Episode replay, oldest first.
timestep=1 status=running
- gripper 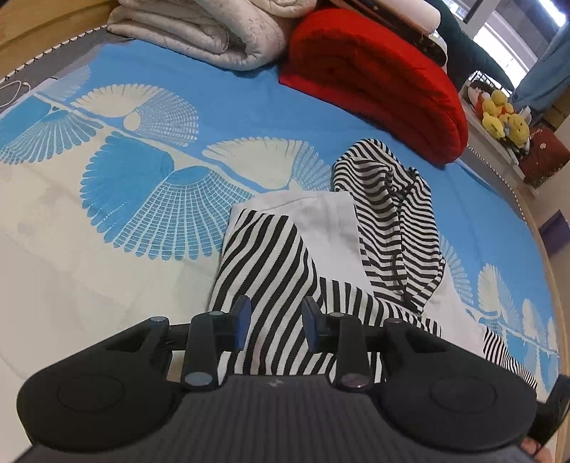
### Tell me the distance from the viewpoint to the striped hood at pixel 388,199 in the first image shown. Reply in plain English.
Depth: 15.9 inches.

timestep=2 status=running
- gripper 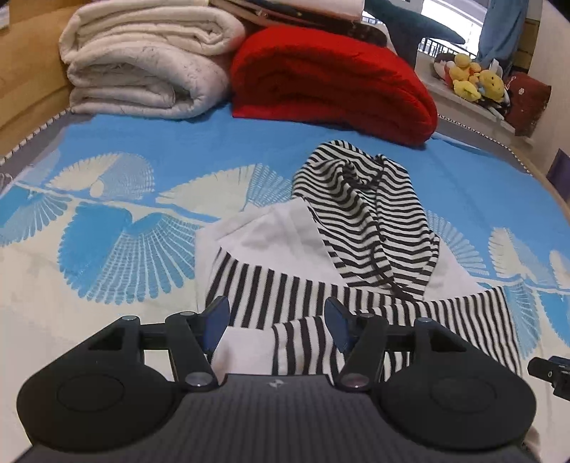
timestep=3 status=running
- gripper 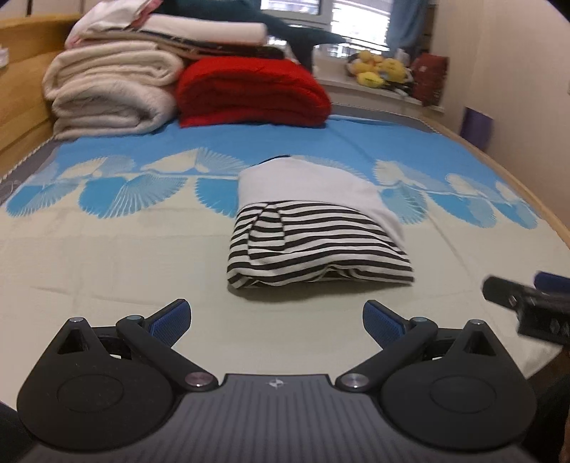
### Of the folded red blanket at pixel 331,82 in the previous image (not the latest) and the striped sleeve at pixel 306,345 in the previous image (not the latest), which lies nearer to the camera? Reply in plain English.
That's the striped sleeve.

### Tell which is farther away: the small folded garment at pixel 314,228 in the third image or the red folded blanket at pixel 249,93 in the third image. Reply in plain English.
I'd go with the red folded blanket.

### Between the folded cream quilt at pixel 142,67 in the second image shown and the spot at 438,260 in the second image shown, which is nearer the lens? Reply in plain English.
That would be the spot at 438,260 in the second image shown.

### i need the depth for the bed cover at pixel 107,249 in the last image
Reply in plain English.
Looks like 14.7 inches.

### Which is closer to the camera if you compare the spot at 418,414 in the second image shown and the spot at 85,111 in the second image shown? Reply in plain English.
The spot at 418,414 in the second image shown is the nearer one.

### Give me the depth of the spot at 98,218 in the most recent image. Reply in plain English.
Estimated at 17.1 inches.

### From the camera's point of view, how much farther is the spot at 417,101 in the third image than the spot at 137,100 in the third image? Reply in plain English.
Approximately 23.7 inches.

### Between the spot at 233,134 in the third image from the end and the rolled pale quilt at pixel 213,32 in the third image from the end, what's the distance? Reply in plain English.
Looks like 13.9 inches.

